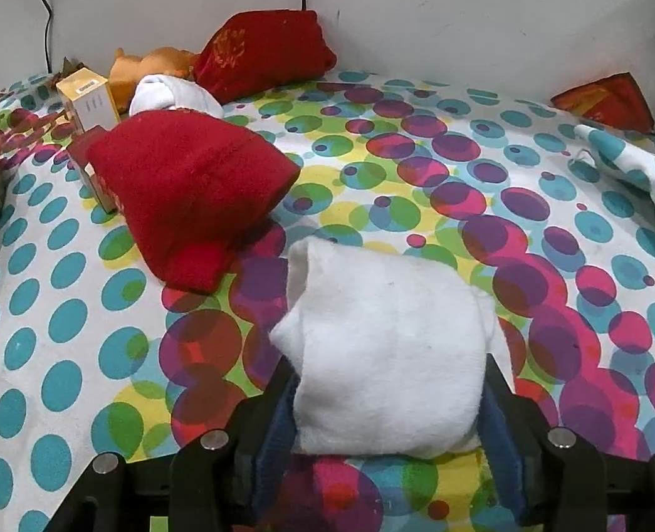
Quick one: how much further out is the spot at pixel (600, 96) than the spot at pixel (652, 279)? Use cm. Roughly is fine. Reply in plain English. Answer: 8cm farther.
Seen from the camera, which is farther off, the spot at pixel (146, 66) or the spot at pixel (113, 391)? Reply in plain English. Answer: The spot at pixel (146, 66), by depth.
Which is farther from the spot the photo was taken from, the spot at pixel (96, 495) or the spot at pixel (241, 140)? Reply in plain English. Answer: The spot at pixel (241, 140) is more distant.
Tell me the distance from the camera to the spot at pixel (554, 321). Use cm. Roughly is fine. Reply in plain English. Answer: It's 13cm away.
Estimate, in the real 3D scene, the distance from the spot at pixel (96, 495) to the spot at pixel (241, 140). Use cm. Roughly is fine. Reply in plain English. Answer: The distance is about 13cm.
